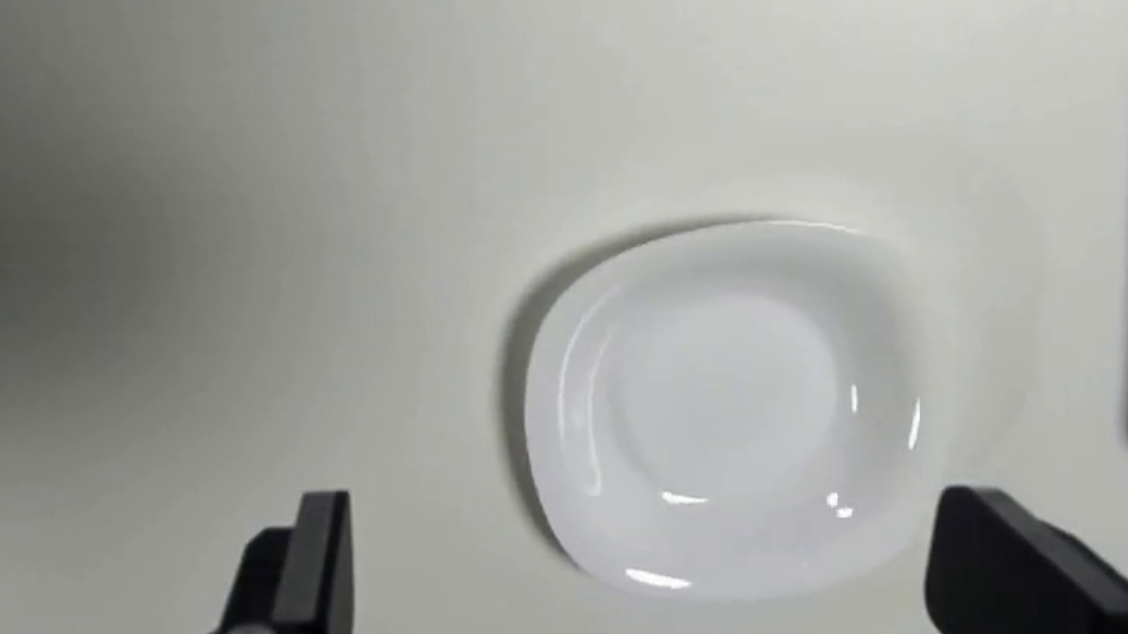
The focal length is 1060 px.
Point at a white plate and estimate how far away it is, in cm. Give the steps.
Pixel: (740, 403)
Opposite edges: (525, 410), (962, 410)
Size in pixels = 962 − 525 = 437 px
Actual size ≈ 23.5 cm
Distance = focal length × actual size ÷ size in pixels = 1060 × 23.5 ÷ 437 = 57.0 cm
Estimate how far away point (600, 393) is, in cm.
57.9
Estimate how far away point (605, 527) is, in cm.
60.3
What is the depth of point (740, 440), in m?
0.586
